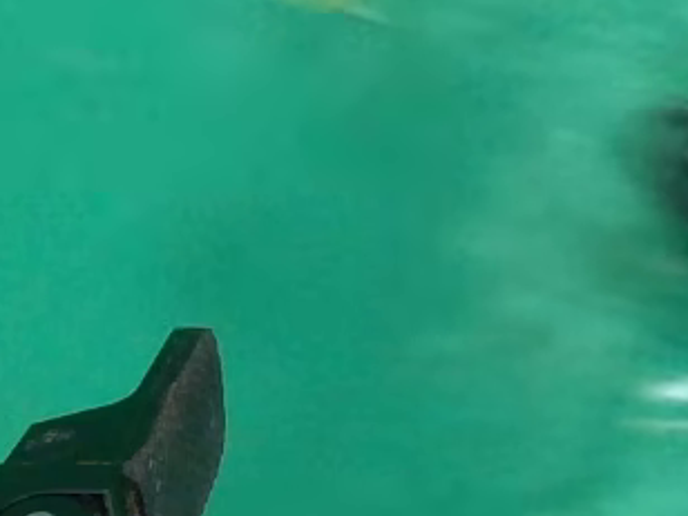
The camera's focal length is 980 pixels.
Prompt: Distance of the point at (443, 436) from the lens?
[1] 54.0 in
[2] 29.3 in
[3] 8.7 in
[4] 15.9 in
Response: 3

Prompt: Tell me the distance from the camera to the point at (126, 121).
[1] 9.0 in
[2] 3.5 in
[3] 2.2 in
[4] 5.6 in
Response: 1

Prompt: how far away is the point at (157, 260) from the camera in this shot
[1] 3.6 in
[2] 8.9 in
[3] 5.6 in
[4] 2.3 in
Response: 2

